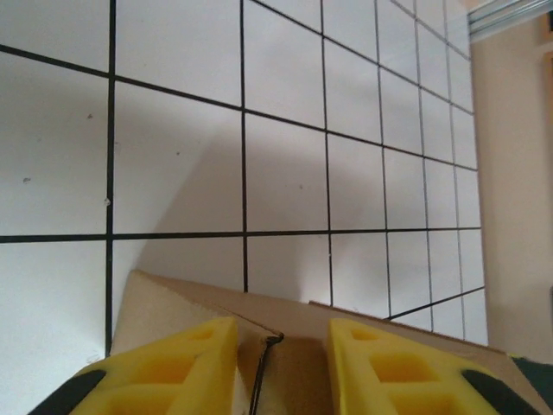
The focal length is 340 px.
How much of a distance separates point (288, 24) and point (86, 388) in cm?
33.1

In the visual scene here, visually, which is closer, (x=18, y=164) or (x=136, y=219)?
(x=18, y=164)

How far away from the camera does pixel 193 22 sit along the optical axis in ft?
0.827

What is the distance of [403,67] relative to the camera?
448 mm

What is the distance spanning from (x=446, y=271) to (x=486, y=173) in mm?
240

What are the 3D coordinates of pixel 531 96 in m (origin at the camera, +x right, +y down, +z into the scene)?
(0.434, -0.191, 0.571)

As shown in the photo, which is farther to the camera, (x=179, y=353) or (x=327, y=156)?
(x=327, y=156)

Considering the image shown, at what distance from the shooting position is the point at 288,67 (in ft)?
1.026

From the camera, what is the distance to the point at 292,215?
0.995 feet

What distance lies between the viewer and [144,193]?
0.725 ft

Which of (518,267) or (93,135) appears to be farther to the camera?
(518,267)

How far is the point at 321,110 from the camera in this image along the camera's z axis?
338 millimetres

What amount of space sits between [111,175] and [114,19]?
0.100m

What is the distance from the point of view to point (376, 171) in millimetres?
392

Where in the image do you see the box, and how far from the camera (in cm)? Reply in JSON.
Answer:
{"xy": [174, 303], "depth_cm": 14.5}

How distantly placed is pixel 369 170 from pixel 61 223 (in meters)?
0.302

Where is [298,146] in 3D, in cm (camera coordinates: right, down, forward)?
(2.2, -5.8, 31.4)

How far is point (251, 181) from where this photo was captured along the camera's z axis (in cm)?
27.8
